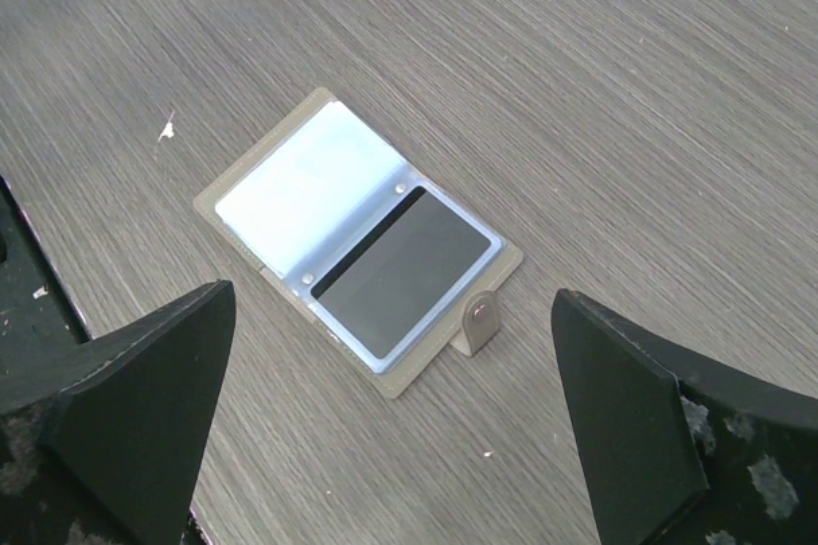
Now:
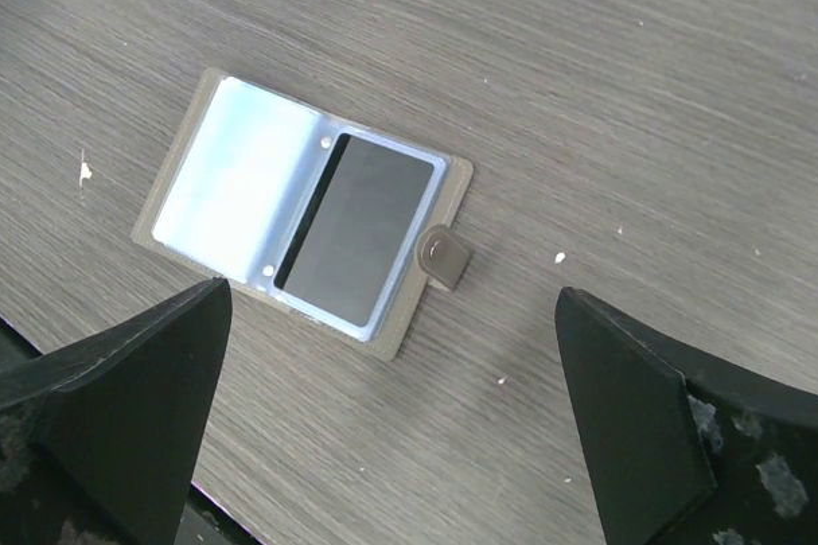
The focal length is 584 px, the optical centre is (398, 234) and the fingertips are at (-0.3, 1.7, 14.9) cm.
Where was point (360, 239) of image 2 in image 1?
[405, 281]
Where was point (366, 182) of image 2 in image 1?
[426, 235]
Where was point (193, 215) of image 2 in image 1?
[259, 204]
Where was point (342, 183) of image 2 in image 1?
[404, 228]
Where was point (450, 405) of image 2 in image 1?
[432, 460]
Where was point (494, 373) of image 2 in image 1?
[483, 445]
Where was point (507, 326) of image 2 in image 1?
[508, 406]
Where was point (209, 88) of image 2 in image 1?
[316, 104]
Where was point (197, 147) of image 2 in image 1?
[284, 149]
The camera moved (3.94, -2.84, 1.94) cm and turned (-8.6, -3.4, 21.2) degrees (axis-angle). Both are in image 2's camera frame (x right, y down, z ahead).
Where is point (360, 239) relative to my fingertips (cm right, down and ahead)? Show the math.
Same point in image 1: (405, 281)
Lens distortion: small
With the camera's turn undone = (405, 281) rotated by (8.6, 3.4, -21.2) degrees = (439, 183)
Disparity in x = 439 - 360 = 79 px
Pixels from centre = 439 - 398 = 41 px
Depth = (focal length · move right - pixels from centre · move ahead) / disparity = (584 · 3.94 - 41 · 1.94) / 79 = (2300.96 - 79.54) / 79 = 2221.42 / 79 = 28.1 cm
Right of the camera = (x - centre x) · depth / focal length = (360 - 398) · 28.1 / 584 = -1.8 cm
Down from the camera = (y - centre y) · depth / focal length = (239 - 234) · 28.1 / 584 = 0.2 cm
Offset = (right, down, depth) - fingertips = (-1.8, 0.2, 28.1) - (-0.3, 1.7, 14.9) = (-1.5, -1.5, 13.2) cm
Between the fingers? no
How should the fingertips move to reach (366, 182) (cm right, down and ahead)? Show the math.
Same point in image 1: (426, 235)
Lens distortion: small
With the camera's turn undone = (426, 235) rotated by (8.6, 3.4, -21.2) degrees = (443, 132)
Disparity in x = 443 - 366 = 77 px
Pixels from centre = 443 - 398 = 45 px
Depth = (focal length · move right - pixels from centre · move ahead) / disparity = (584 · 3.94 - 45 · 1.94) / 77 = (2300.96 - 87.3) / 77 = 2213.66 / 77 = 28.7 cm
Right of the camera = (x - centre x) · depth / focal length = (366 - 398) · 28.7 / 584 = -1.6 cm
Down from the camera = (y - centre y) · depth / focal length = (182 - 234) · 28.7 / 584 = -2.6 cm
Offset = (right, down, depth) - fingertips = (-1.6, -2.6, 28.7) - (-0.3, 1.7, 14.9) = (-1.3, -4.3, 13.8) cm
Between the fingers? no
